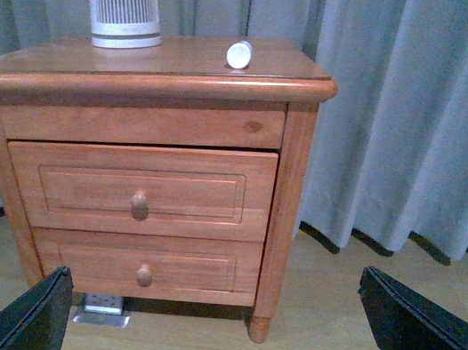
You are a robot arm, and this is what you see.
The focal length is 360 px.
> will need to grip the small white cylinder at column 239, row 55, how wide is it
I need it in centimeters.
3.0 centimeters
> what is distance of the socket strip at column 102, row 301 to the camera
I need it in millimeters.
715 millimeters
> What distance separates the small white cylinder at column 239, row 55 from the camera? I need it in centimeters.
43.4 centimeters
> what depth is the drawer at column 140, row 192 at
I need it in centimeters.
50.9 centimeters
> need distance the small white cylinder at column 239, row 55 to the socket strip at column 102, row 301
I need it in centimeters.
53.0 centimeters
